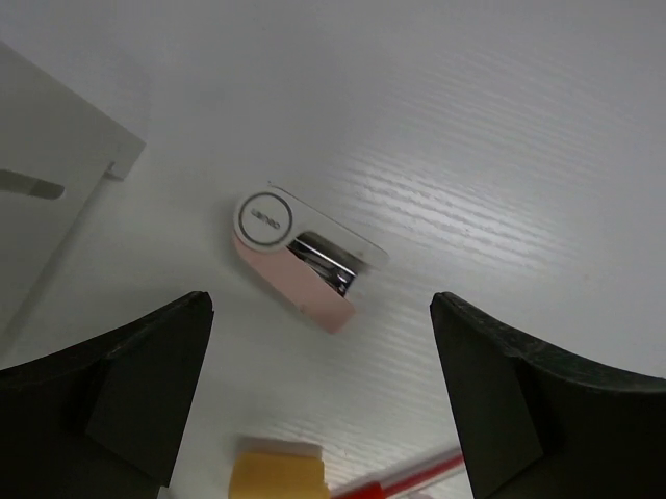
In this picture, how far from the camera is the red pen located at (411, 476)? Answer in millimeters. 188 millimeters
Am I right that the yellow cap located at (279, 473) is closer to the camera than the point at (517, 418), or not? no
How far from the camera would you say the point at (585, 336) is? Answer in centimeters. 19.7 centimeters
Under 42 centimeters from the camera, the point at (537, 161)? yes
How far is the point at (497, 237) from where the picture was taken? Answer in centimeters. 19.2 centimeters
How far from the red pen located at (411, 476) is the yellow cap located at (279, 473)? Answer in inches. 2.5 inches
